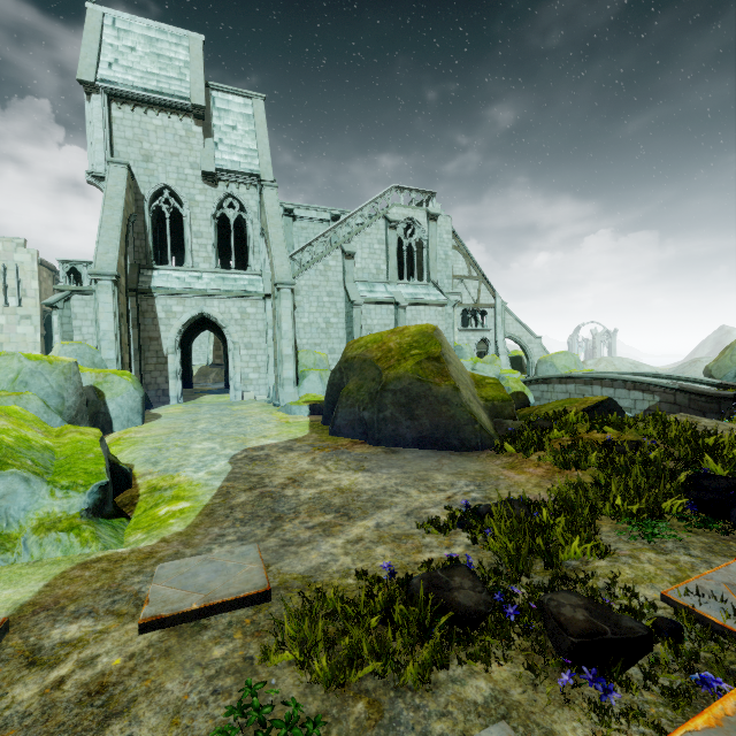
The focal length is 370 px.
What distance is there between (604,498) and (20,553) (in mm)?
7326

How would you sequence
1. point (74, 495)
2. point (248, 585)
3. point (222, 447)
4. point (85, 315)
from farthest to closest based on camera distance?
point (85, 315) → point (222, 447) → point (74, 495) → point (248, 585)

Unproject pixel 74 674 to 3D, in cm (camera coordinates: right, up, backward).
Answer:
(-202, -211, -253)

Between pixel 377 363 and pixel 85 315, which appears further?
pixel 85 315

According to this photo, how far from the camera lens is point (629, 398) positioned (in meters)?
18.9

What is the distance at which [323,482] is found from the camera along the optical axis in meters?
6.85

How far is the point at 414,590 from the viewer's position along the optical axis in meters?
3.12

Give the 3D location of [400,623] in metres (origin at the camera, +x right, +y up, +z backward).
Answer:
(0.25, -1.97, -2.83)

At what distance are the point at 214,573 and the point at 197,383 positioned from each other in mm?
37226

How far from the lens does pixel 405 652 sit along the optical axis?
103 inches

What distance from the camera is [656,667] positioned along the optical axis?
242 cm

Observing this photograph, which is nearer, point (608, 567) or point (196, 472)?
point (608, 567)

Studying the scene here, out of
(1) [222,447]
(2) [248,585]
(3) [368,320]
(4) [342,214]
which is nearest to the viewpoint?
(2) [248,585]

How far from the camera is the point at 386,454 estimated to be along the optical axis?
860cm

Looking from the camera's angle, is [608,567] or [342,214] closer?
[608,567]

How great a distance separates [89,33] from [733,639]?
97.2ft

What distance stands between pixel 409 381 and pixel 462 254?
2468cm

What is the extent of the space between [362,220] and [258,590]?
26742mm

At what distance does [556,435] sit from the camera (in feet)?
26.8

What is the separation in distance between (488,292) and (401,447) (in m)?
26.7

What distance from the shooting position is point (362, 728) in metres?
2.12

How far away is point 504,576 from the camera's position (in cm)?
346

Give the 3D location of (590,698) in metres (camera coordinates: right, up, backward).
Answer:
(1.35, -2.01, -2.23)
